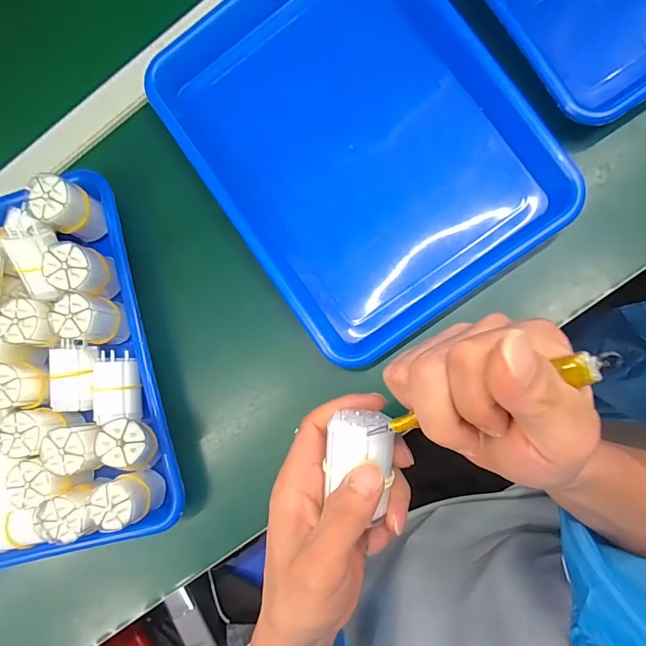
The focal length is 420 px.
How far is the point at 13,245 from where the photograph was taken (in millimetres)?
363

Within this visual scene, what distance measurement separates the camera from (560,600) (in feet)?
0.872

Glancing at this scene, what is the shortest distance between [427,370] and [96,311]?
29.6 centimetres

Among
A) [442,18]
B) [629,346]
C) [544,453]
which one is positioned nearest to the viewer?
[544,453]

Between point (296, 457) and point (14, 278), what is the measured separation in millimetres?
320

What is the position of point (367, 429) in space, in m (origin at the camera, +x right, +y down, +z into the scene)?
(0.024, 0.060, 0.220)

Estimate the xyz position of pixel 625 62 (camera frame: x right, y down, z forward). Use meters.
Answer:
(0.253, -0.212, 0.365)

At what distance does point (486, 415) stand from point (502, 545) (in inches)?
11.40

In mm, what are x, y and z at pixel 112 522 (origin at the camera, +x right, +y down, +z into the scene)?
(-167, 163, 326)

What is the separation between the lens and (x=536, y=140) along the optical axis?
35.1 cm

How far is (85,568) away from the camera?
139.1 centimetres

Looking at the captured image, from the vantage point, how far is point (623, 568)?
0.260m

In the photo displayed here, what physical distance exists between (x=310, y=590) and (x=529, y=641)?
0.155 m

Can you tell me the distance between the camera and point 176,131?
39.7 centimetres

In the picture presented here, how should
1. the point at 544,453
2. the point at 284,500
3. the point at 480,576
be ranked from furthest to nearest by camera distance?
1. the point at 480,576
2. the point at 284,500
3. the point at 544,453

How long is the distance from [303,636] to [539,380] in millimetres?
178

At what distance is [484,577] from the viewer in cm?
32.2

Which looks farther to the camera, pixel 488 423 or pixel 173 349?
pixel 173 349

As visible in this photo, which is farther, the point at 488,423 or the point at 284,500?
the point at 284,500

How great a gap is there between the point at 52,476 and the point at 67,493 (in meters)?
0.019

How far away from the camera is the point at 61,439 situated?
0.341 meters

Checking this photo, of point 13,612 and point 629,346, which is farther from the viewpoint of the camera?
point 13,612

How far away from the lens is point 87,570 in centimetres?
139.5
